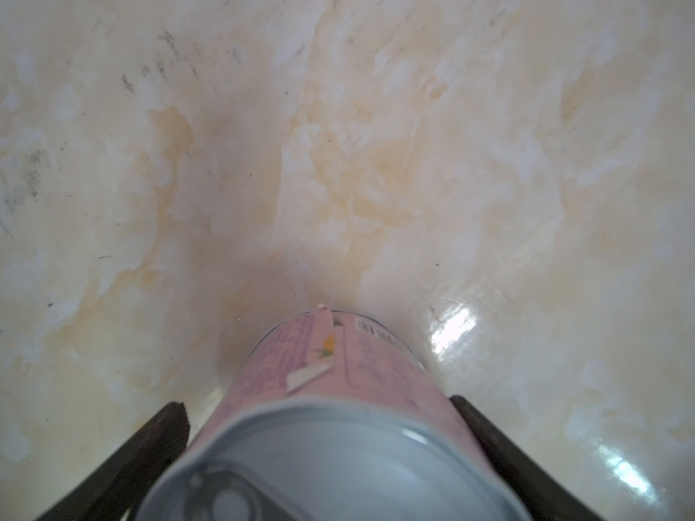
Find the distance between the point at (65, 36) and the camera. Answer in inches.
3.9in from the camera.
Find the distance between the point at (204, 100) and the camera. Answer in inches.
4.1in from the camera.
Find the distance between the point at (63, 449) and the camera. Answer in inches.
4.3in from the camera.
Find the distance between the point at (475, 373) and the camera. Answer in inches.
4.5in from the camera.
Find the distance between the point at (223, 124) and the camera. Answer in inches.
4.1in from the camera.
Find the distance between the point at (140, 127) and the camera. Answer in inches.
4.0in from the camera.
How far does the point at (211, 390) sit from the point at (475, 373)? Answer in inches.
About 3.9in, straight-line.
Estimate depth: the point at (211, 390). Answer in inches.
Looks like 4.3in.
